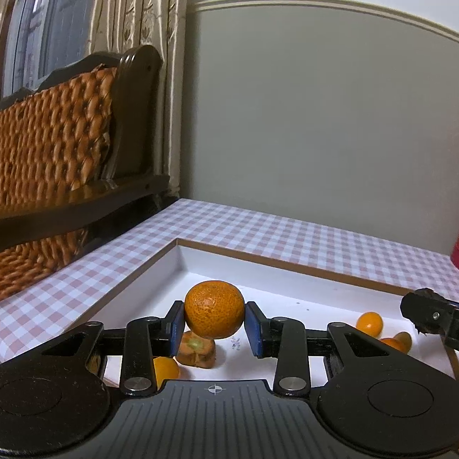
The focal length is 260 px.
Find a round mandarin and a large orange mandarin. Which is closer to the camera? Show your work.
Round mandarin: at (371, 324), depth ≈ 22.1 cm
Large orange mandarin: at (214, 305), depth ≈ 13.9 cm
Compare the depths: 13.9 < 22.1
Closer: large orange mandarin
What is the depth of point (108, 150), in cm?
51.5
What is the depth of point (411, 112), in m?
0.399
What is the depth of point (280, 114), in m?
0.530
